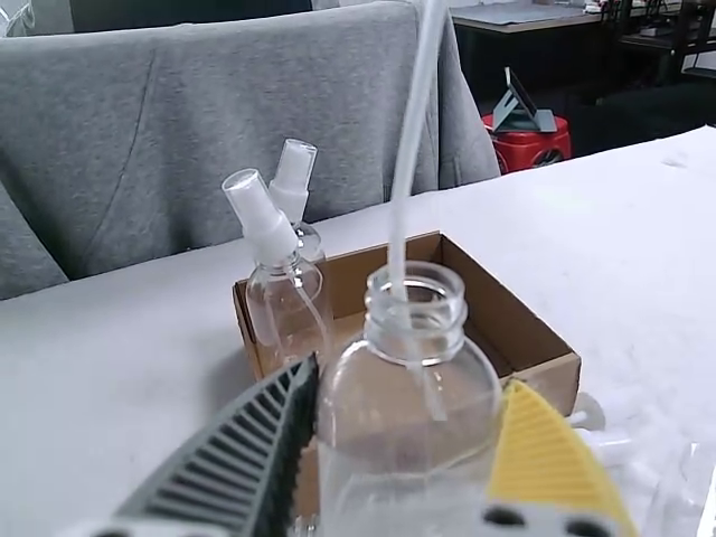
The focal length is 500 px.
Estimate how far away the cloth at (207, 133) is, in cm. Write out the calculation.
Real size ~ 18.6 cm
Opposite edges: (197, 26), (219, 242)
Size in pixels = sqrt((219 - 197)**2 + (242 - 26)**2) = 217 px
Depth = focal length * real size / size in pixels = 500 * 18.6 / 217 = 42.9 cm
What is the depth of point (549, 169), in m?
0.588
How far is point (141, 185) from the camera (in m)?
0.434
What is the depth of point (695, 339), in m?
0.322
